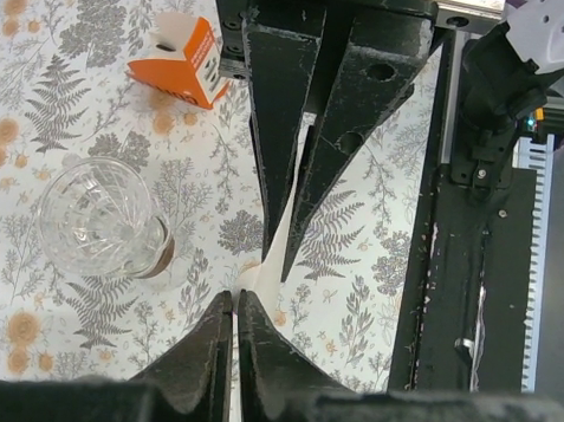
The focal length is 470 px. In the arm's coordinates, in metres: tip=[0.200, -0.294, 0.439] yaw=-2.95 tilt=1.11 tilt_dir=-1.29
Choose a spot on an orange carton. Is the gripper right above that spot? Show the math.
Orange carton: pixel (181, 65)
Going straight down, the gripper lands at: (296, 338)
Gap right in the image ≈ -0.116 m
Gap up in the image ≈ 0.303 m
Image right, in the arm's axes = (cos(yaw), sin(yaw)) = (cos(-2.95), sin(-2.95)) = (-0.982, -0.190)
Image up, in the arm's axes = (-sin(yaw), cos(yaw)) = (0.190, -0.982)
Move = gap right * image right + gap up * image up = -0.116 * (-0.982, -0.190) + 0.303 * (0.190, -0.982) = (0.171, -0.276) m
Goal = tip + move = (0.200, -0.294) + (0.171, -0.276) = (0.371, -0.570) m
Length of the move = sqrt(0.171^2 + (-0.276)^2) = 0.325 m
Lined up (within 0.02 m)? 0.325 >= 0.02, so no
